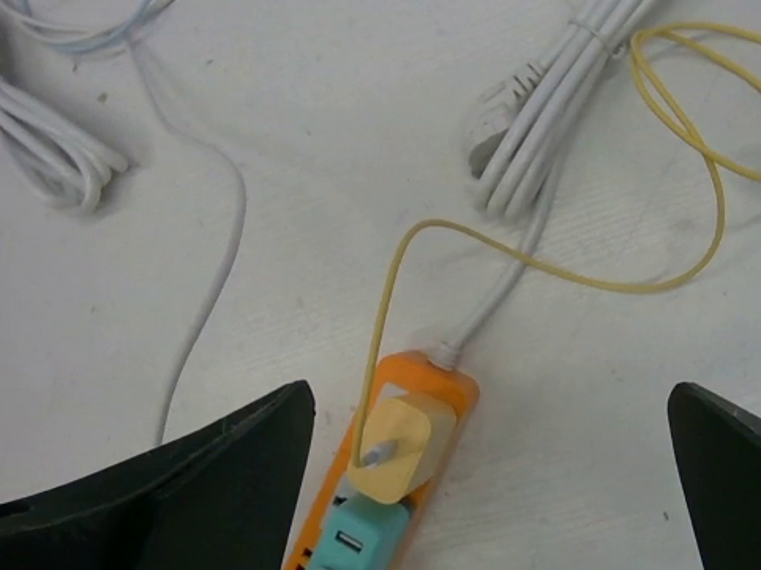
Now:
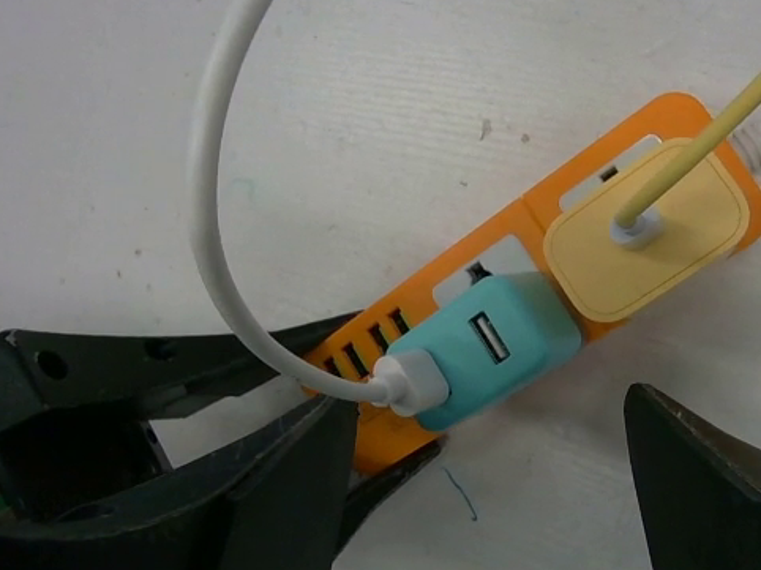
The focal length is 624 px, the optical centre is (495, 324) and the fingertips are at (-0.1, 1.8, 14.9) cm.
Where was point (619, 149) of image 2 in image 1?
[372, 404]
